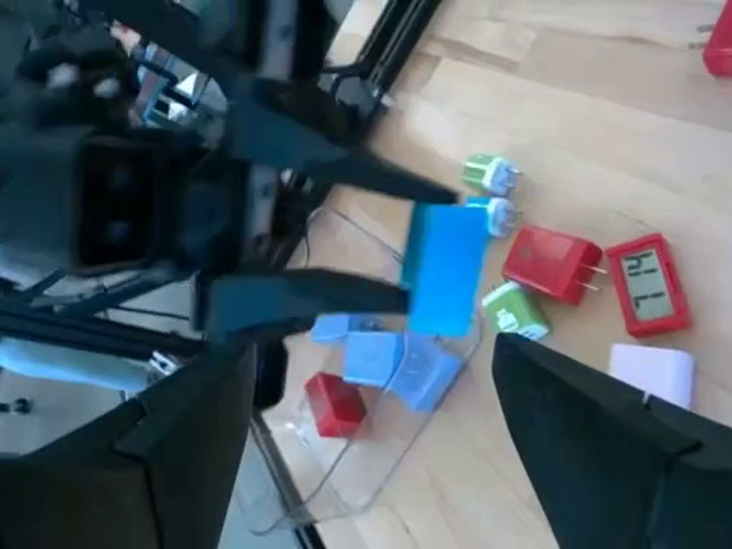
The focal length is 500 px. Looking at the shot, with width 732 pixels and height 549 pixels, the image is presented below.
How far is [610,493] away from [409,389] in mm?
343

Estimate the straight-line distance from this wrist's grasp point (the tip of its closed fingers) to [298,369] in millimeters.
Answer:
492

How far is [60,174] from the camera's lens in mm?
145

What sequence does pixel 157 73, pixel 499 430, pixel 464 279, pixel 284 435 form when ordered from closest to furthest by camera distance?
pixel 464 279
pixel 499 430
pixel 284 435
pixel 157 73

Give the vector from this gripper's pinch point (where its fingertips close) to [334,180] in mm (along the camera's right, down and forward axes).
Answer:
(-14, -50, 56)

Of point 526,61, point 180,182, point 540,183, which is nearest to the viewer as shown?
point 180,182

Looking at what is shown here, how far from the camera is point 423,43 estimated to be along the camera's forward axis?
586 millimetres

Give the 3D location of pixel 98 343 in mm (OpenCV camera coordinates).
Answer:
(-327, 85, 581)

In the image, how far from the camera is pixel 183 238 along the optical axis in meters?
0.186

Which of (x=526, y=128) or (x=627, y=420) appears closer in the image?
(x=627, y=420)

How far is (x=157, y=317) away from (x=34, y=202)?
0.568 m

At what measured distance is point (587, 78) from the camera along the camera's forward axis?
0.420 meters

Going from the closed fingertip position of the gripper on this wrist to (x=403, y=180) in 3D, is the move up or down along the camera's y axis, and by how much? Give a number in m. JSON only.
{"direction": "up", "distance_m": 0.048}

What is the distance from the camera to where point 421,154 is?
1.764 feet

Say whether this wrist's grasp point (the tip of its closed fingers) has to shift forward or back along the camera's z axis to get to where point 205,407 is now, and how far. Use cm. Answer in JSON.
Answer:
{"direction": "back", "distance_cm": 3.6}

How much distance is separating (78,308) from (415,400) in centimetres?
40.1

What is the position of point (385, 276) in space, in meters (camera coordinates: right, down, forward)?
(0.019, 0.002, 0.524)

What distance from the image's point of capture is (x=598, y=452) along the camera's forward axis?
2.92 inches

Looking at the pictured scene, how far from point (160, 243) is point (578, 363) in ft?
0.496

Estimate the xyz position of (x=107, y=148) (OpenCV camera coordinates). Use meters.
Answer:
(-0.084, -0.041, 0.155)

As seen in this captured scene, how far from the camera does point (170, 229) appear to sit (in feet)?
0.607

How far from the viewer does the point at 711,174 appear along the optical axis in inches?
13.26

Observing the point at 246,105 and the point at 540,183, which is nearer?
the point at 246,105

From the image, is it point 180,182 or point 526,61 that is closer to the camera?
point 180,182

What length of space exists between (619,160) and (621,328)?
12.8cm

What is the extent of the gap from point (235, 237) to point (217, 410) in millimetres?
126

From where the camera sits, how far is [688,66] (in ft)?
1.201
